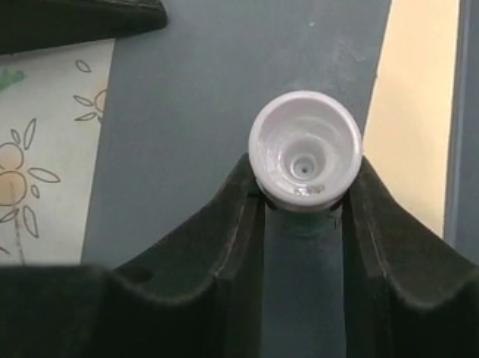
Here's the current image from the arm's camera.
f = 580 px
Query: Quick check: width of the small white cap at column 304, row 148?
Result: roughly 19 mm
